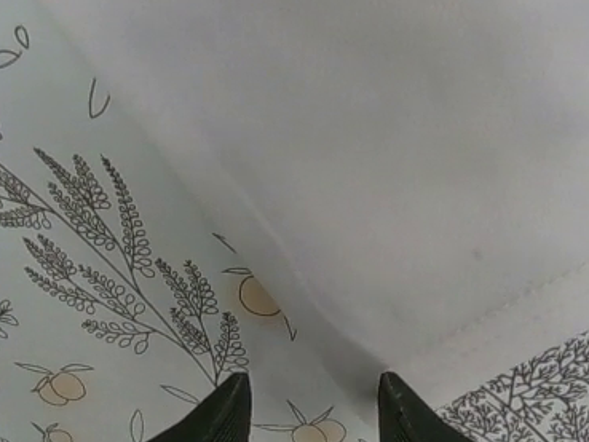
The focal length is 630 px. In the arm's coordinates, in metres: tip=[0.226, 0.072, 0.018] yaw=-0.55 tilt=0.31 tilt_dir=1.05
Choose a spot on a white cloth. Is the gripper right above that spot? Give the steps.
White cloth: pixel (471, 133)
Going straight down, the gripper lands at: (313, 360)
Gap right in the picture ≈ 0.032 m
Gap up in the picture ≈ 0.057 m
Picture right, in the arm's axes = (cos(yaw), sin(yaw)) = (cos(-0.55), sin(-0.55)) = (0.853, -0.523)
Picture up, in the arm's axes = (-sin(yaw), cos(yaw)) = (0.523, 0.853)
Move = gap right * picture right + gap up * picture up = 0.032 * (0.853, -0.523) + 0.057 * (0.523, 0.853) = (0.057, 0.032) m
New position = tip + move = (0.226, 0.072) + (0.057, 0.032) = (0.283, 0.104) m
Length of the move = sqrt(0.057^2 + 0.032^2) = 0.065 m
Lined up (within 0.02 m)? 0.065 >= 0.02, so no
